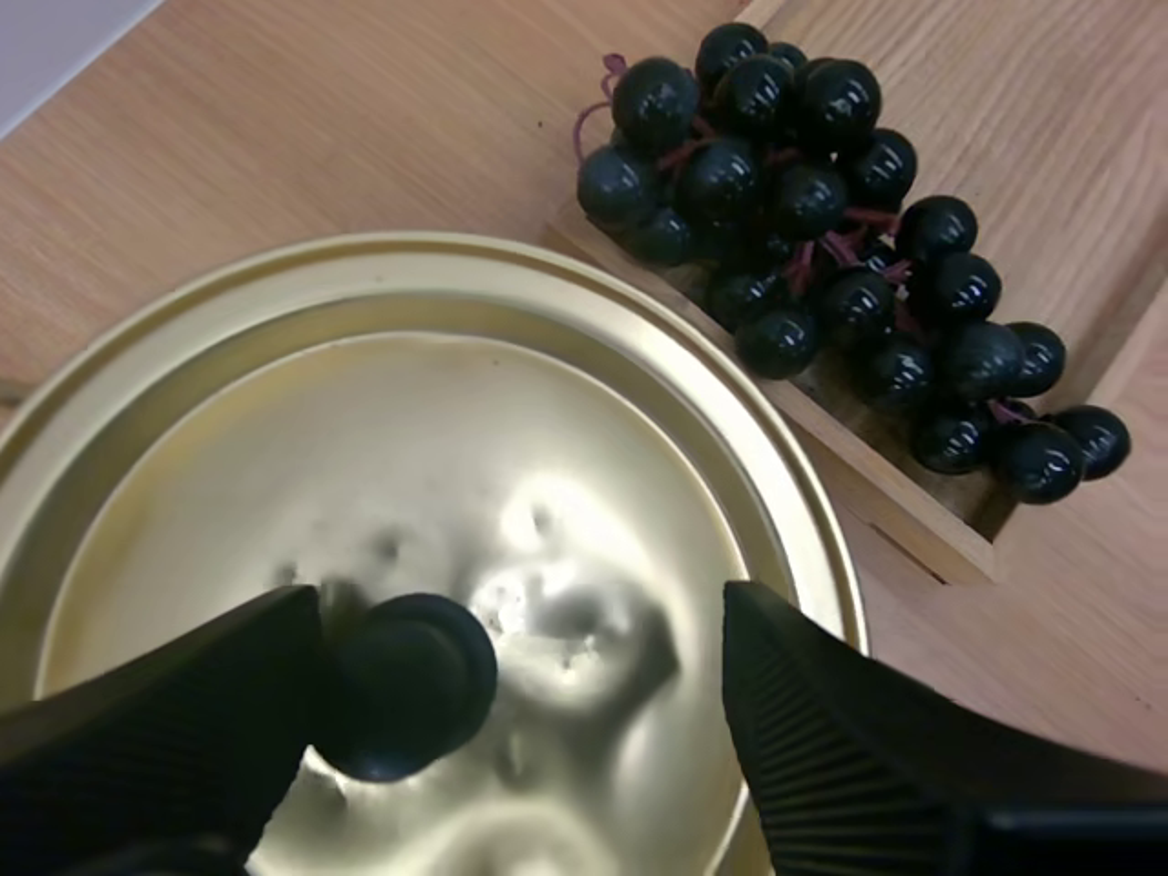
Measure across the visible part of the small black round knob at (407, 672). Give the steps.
Real size ≈ 2.9 cm
Edge pixels: (398, 779), (415, 594)
Size in the image = sqrt((415 - 398)^2 + (779 - 594)^2) = 186 px
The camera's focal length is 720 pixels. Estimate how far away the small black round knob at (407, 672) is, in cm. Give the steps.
Distance = focal length * real size / size in the image = 720 * 2.9 / 186 = 11.2 cm
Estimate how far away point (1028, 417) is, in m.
0.19
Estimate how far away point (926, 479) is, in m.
0.21
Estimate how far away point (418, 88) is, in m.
0.23
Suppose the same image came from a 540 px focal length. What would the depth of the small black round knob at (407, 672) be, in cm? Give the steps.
Distance = focal length * real size / size in the image = 540 * 2.9 / 186 = 8.4 cm
